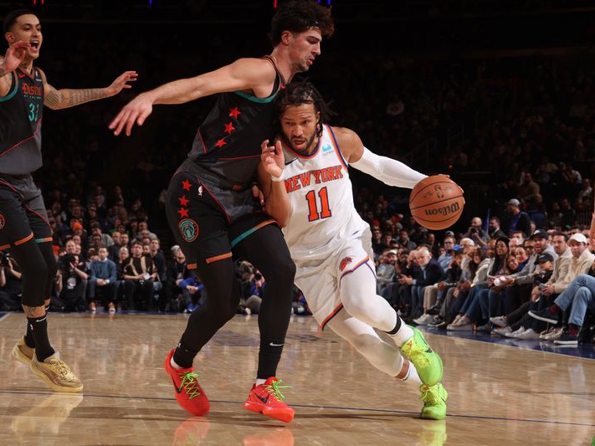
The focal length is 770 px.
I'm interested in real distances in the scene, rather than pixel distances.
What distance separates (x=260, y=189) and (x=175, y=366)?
0.95 m

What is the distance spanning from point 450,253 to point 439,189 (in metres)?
8.33

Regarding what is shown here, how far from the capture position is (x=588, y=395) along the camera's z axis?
15.0 ft

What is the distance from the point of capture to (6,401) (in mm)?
3917

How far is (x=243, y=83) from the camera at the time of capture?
340 centimetres

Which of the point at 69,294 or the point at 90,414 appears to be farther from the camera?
the point at 69,294

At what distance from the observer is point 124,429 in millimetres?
3257

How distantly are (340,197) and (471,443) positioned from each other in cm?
151

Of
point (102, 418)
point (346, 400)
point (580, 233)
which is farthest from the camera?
point (580, 233)

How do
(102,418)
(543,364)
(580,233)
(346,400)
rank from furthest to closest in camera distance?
(580,233), (543,364), (346,400), (102,418)

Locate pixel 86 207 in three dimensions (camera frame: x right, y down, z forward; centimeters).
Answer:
(-482, -36, 1778)

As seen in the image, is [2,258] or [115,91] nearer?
[115,91]

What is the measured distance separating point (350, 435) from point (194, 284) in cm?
1085

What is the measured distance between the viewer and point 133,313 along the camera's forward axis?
12.9 m

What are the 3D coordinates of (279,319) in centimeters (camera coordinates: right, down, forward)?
(-8, 45, 360)

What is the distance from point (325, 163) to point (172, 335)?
16.6 feet

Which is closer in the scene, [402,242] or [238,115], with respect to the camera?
[238,115]

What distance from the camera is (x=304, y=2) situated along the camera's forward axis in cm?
375

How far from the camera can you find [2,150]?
4.30 metres

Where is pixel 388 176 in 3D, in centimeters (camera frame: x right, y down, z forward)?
(50, -26, 423)

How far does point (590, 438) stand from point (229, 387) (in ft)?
7.04

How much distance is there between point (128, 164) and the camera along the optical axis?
21075 millimetres

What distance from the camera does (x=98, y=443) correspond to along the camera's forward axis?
2976 millimetres
